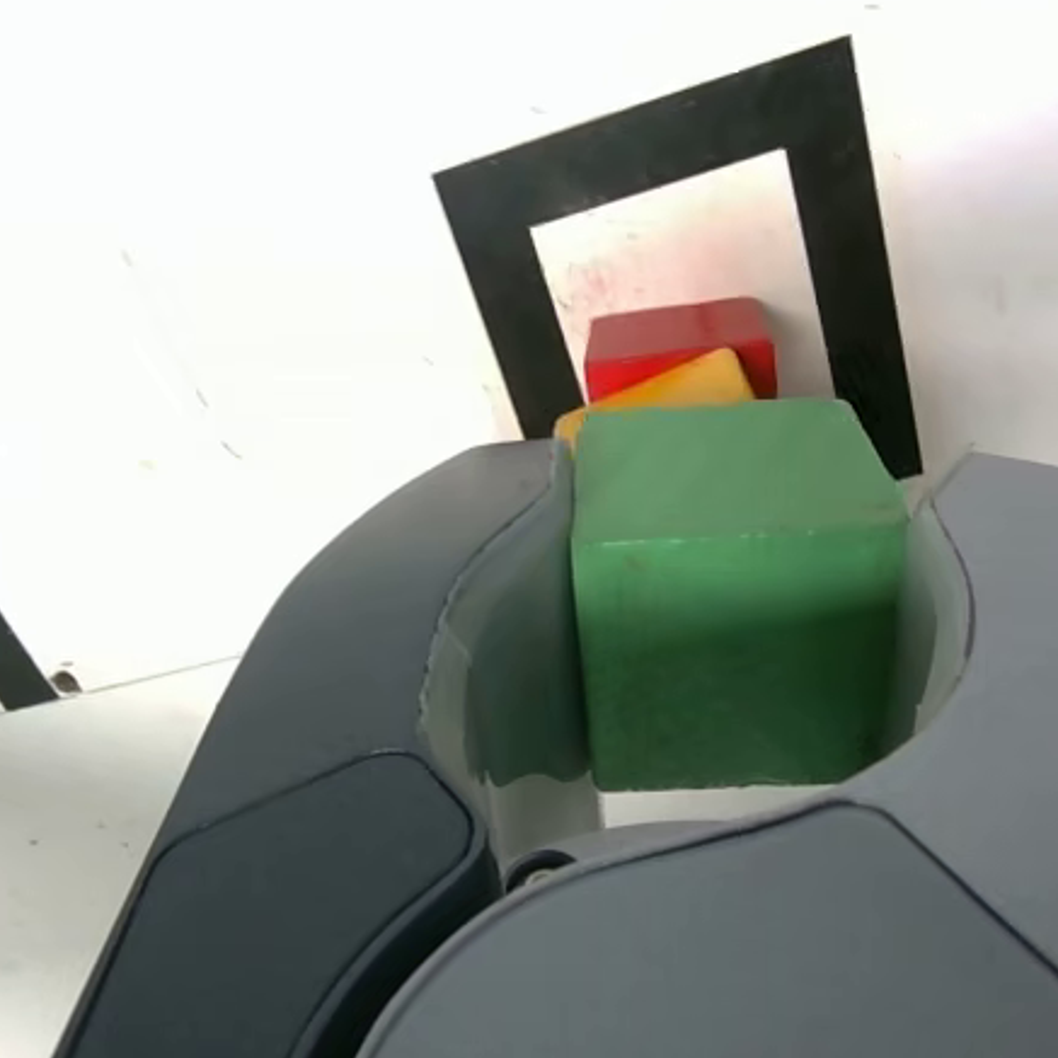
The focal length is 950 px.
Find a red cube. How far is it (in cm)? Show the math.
Pixel: (635, 345)
Edge pixels: (586, 350), (773, 348)
Span in the image = √((773 - 586)² + (350 - 348)²) = 187 px
Actual span ≈ 4.0 cm
Depth = focal length · actual span / span in the image = 950 · 4.0 / 187 = 20.3 cm
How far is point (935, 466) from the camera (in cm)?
24.5
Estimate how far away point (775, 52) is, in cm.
20.6
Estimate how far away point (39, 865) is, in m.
0.329
